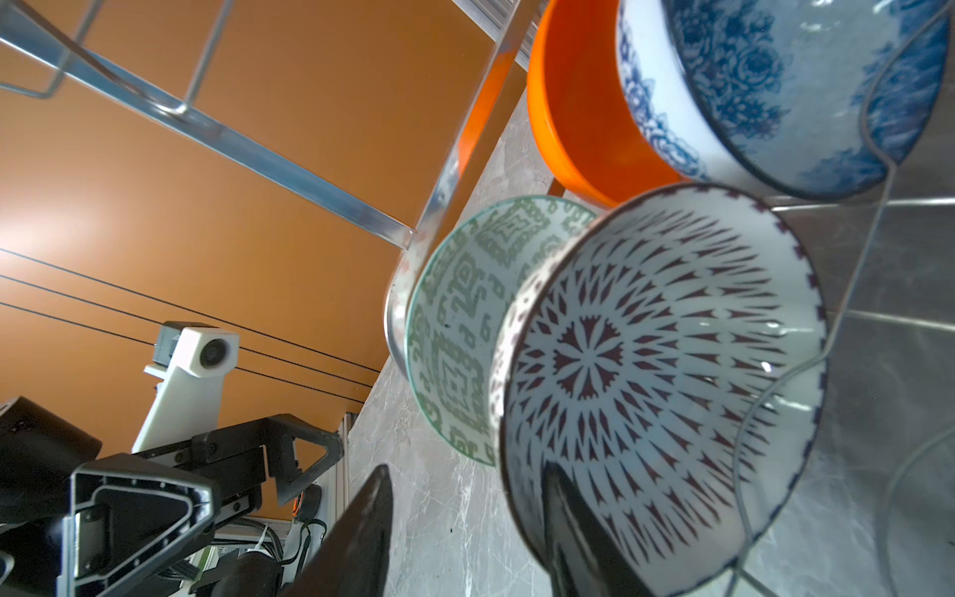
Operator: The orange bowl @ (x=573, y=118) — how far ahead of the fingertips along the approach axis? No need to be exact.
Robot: 11 cm more.
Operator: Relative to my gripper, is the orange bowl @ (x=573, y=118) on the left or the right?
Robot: Easy: right.
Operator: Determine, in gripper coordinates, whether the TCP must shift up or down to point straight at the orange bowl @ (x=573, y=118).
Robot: It's up.
